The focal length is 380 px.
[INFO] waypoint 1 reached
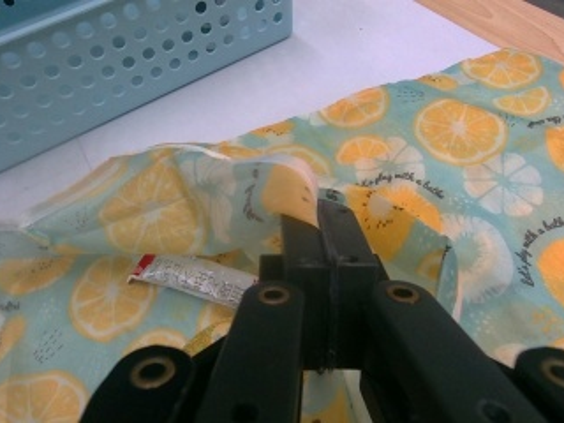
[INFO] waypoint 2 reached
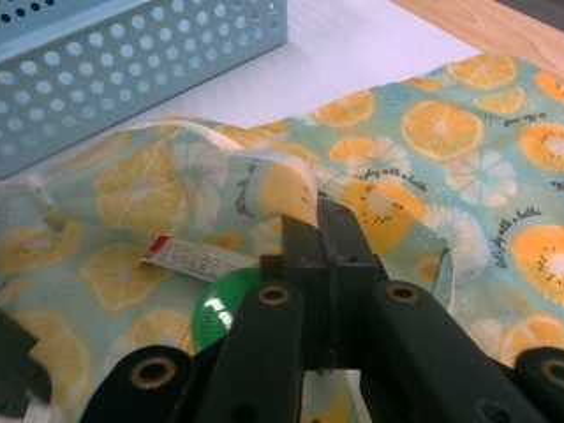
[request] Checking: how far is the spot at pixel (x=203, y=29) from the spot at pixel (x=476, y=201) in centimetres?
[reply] 22.3 cm
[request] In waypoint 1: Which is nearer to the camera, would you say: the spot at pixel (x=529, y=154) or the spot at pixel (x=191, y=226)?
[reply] the spot at pixel (x=191, y=226)
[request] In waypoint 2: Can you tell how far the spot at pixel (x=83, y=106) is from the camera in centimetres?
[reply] 27.3 cm
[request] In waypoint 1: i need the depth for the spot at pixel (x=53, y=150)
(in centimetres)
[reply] 27.0 cm
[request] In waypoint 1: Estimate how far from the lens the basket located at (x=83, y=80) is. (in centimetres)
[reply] 24.6 cm
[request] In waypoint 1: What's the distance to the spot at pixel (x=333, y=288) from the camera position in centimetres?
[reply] 8.2 cm
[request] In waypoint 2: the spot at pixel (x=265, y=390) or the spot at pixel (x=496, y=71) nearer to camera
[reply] the spot at pixel (x=265, y=390)
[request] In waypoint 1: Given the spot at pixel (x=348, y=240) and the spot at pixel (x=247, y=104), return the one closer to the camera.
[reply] the spot at pixel (x=348, y=240)
